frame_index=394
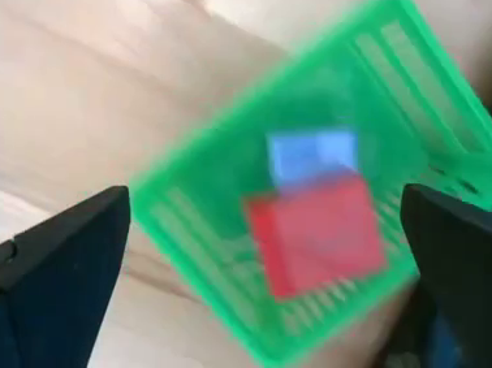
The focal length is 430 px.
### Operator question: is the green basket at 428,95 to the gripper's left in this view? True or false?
false

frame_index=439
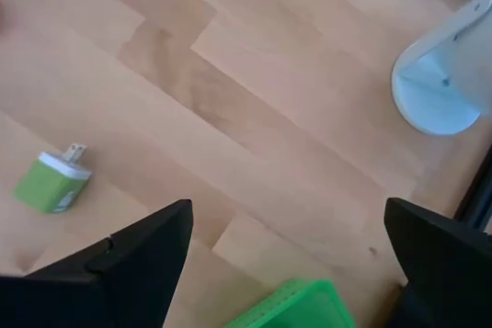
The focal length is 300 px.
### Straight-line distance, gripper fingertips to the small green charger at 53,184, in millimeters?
around 204 millimeters

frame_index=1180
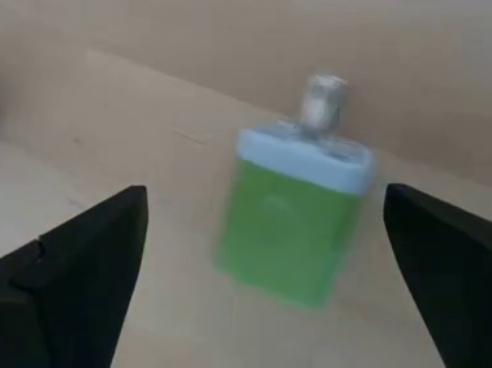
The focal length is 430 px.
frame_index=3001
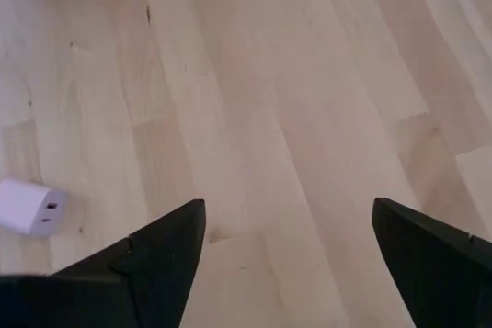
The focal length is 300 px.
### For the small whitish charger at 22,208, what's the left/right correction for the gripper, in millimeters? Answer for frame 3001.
216 millimeters left

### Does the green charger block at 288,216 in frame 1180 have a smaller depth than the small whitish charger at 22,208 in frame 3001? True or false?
true

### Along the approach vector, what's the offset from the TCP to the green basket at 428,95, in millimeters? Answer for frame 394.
around 109 millimeters

